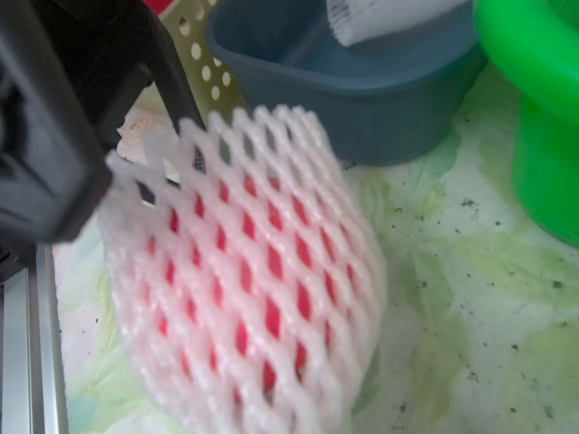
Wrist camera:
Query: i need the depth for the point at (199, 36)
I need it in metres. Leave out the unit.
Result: 0.208
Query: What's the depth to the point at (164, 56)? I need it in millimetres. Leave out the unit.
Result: 120
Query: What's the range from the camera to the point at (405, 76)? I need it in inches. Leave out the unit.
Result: 5.3
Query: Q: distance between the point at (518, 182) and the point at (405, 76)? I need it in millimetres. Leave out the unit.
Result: 70
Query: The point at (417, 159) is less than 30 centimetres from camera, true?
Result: yes
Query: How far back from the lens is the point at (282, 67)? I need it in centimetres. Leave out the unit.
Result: 16.0
